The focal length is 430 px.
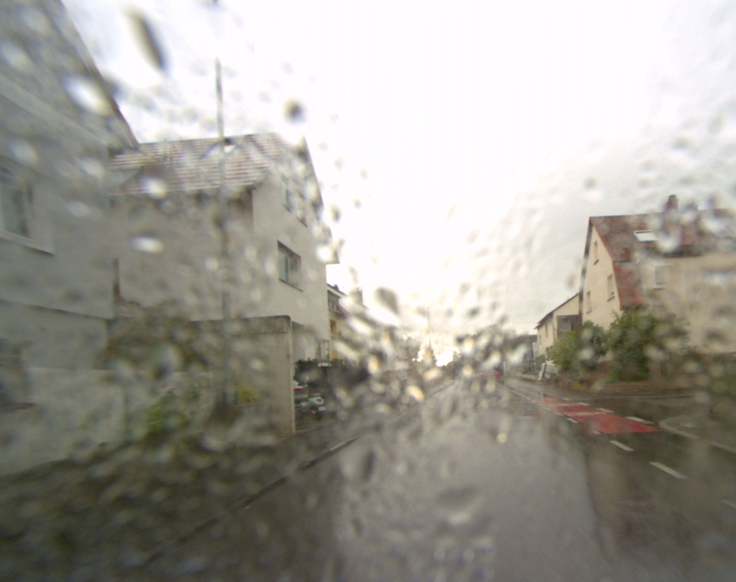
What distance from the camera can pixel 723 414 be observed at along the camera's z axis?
844 centimetres

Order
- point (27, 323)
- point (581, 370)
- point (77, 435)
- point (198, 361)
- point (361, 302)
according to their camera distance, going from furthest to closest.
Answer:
point (361, 302) > point (581, 370) > point (198, 361) > point (27, 323) > point (77, 435)

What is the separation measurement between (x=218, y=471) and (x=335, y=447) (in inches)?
106

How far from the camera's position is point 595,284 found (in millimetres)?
26713

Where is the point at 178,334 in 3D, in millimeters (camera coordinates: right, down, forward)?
(-3252, 860, 8602)

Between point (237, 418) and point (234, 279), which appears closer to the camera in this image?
point (237, 418)

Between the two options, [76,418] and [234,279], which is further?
[234,279]

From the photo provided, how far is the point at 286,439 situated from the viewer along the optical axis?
406 inches

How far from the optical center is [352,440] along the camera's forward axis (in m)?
10.3

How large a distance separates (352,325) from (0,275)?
2643 cm

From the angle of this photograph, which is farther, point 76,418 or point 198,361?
point 198,361

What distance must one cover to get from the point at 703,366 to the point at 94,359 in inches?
844

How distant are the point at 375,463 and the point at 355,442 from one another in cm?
245

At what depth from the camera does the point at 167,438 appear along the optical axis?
6365 millimetres

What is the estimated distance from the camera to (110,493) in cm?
548

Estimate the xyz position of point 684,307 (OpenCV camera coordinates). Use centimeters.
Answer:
(1677, 65, 2033)

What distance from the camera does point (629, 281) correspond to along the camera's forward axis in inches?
852

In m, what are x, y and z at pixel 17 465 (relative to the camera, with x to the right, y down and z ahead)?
(-3.29, 1.74, 4.73)

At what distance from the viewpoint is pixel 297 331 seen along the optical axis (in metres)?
17.4

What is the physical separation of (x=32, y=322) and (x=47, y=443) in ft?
11.1

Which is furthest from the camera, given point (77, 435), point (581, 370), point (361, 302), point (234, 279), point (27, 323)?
point (361, 302)

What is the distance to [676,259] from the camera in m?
20.9

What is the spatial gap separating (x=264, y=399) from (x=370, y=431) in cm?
309
